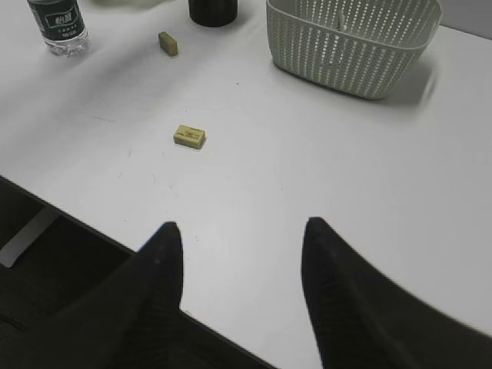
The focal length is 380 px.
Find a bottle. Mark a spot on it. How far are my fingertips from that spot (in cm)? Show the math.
Where the fingertips would meet: pixel (243, 249), depth ~ 12.1 cm
Bottle: pixel (58, 18), depth ~ 49.1 cm
Ahead = object depth - fingertip depth = 49.1 - 12.1 = 37.0 cm
Right of the fingertips ~ -24.2 cm
Down from the fingertips ~ -22.1 cm
Total distance = sqrt(ahead**2 + right**2 + down**2) = sqrt(37.0**2 + (-24.2)**2 + (-22.1)**2) = 49.4 cm
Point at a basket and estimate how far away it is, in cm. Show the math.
Position in the image: (352, 46)
Edges: (270, 49), (423, 49)
Span in pixels = 423 - 270 = 153 px
Actual span ~ 19.1 cm
Depth = focal length * actual span / span in pixels = 380 * 19.1 / 153 = 47.4 cm
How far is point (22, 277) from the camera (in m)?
1.045
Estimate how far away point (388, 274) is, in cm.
35.0
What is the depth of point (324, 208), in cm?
39.3
